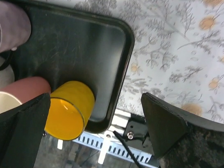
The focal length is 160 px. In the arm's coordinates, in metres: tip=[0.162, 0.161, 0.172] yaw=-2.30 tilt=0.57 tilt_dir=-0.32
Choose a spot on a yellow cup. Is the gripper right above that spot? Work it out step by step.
Yellow cup: pixel (69, 110)
Where the gripper would land: (118, 56)
Gap right in the image ~ -0.087 m
Gap up in the image ~ -0.105 m
Image right, in the arm's axes = (cos(yaw), sin(yaw)) = (cos(-2.30), sin(-2.30)) = (-0.666, -0.746)
Image up, in the arm's axes = (-sin(yaw), cos(yaw)) = (0.746, -0.666)
Move = gap right * image right + gap up * image up = -0.087 * (-0.666, -0.746) + (-0.105) * (0.746, -0.666) = (-0.020, 0.135) m
Target = tip + move = (0.162, 0.161) + (-0.020, 0.135) = (0.142, 0.296) m
Length of the move = sqrt((-0.020)**2 + 0.135**2) = 0.136 m
Lined up (within 0.02 m)? 0.136 >= 0.02, so no
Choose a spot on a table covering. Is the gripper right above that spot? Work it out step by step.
Table covering: pixel (169, 37)
Where the gripper would land: (118, 56)
Gap right in the image ~ 0.083 m
Gap up in the image ~ 0.036 m
Image right, in the arm's axes = (cos(yaw), sin(yaw)) = (cos(-2.30), sin(-2.30)) = (-0.666, -0.746)
Image up, in the arm's axes = (-sin(yaw), cos(yaw)) = (0.746, -0.666)
Move = gap right * image right + gap up * image up = 0.083 * (-0.666, -0.746) + 0.036 * (0.746, -0.666) = (-0.028, -0.086) m
Target = tip + move = (0.162, 0.161) + (-0.028, -0.086) = (0.134, 0.075) m
Length of the move = sqrt((-0.028)**2 + (-0.086)**2) = 0.090 m
Lined up (within 0.02 m)? 0.090 >= 0.02, so no
